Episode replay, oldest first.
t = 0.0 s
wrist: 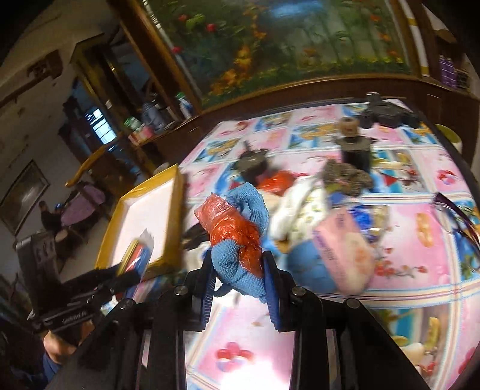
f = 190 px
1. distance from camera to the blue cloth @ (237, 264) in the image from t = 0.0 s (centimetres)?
10.3cm
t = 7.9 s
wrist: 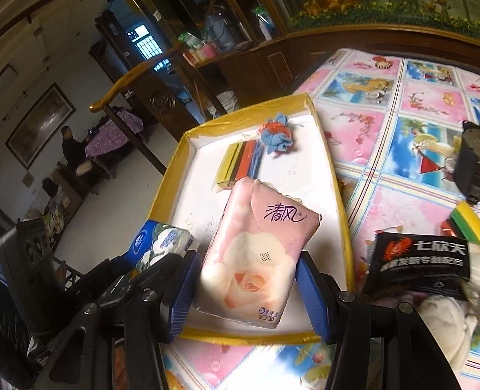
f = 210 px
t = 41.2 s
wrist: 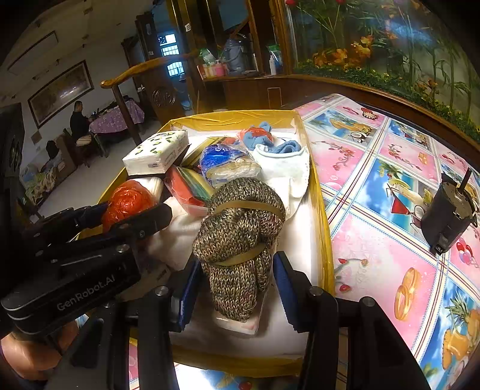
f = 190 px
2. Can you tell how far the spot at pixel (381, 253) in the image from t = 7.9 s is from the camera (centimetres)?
14.5cm
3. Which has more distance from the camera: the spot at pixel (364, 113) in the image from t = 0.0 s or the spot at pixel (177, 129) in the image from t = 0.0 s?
the spot at pixel (177, 129) in the image from t = 0.0 s
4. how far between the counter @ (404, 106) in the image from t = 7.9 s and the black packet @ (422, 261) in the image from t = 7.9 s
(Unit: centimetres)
28.3cm
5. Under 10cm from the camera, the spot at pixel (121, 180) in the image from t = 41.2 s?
no
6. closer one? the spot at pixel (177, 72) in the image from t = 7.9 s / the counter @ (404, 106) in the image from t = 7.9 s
the counter @ (404, 106) in the image from t = 7.9 s
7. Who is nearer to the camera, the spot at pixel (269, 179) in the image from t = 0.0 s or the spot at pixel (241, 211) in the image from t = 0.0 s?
the spot at pixel (241, 211) in the image from t = 0.0 s
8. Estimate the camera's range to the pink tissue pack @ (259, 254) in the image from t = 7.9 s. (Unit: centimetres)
10.6cm
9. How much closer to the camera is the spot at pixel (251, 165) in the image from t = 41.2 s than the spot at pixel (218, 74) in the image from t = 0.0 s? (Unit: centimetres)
104.8cm
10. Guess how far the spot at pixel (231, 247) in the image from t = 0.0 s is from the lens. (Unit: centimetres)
10.8cm
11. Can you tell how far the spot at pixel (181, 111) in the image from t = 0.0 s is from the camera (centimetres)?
155.7cm
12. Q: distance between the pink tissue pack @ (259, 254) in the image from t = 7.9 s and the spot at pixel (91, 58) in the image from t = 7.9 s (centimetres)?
548.1cm
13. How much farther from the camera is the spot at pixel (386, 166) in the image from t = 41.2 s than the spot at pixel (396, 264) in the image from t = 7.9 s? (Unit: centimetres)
9.3cm
